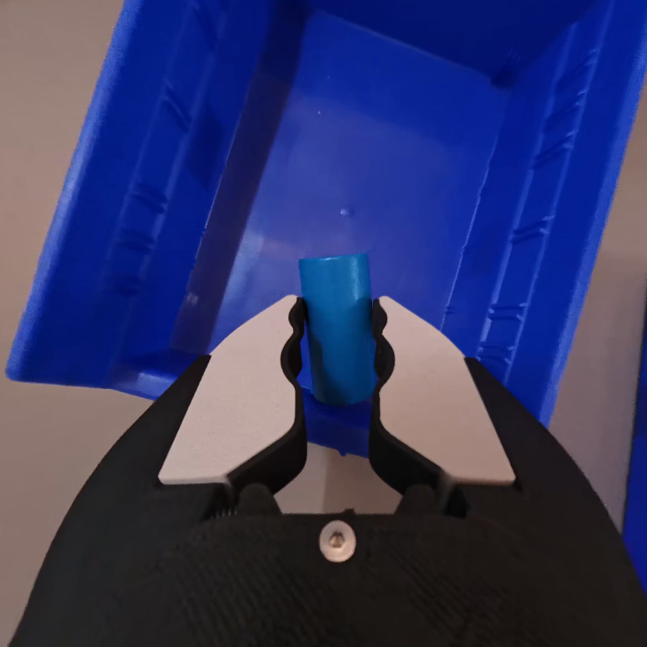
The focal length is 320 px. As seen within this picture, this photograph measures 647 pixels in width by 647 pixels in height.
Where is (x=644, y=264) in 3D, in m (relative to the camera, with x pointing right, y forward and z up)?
(0.274, 0.258, 0.051)

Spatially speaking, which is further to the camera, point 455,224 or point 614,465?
point 614,465

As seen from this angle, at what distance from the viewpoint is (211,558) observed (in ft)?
0.16

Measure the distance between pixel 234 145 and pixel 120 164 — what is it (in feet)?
0.34

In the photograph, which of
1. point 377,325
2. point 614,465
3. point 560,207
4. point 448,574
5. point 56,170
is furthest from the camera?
point 614,465

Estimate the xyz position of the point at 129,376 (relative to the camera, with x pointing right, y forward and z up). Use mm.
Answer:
(-104, 178, -28)

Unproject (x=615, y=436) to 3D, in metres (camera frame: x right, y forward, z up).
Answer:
(0.243, 0.254, -0.094)

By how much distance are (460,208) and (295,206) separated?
0.12 m

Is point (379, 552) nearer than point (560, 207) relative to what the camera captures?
Yes

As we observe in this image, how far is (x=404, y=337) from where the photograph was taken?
0.10 m

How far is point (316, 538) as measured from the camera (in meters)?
0.05

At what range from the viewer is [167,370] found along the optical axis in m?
0.19

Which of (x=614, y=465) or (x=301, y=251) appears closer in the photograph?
(x=301, y=251)

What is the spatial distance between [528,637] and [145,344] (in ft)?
0.67

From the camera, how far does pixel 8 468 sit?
0.745 ft

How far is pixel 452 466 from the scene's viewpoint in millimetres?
64

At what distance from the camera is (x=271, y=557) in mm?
49

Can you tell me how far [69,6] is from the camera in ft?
0.72

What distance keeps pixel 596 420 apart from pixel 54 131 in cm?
46.0

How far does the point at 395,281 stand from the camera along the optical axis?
0.23 meters

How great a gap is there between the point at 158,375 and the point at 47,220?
5.71 inches

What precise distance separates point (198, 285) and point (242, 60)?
0.15m

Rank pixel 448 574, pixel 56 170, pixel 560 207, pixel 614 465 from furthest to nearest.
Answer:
pixel 614 465 → pixel 56 170 → pixel 560 207 → pixel 448 574
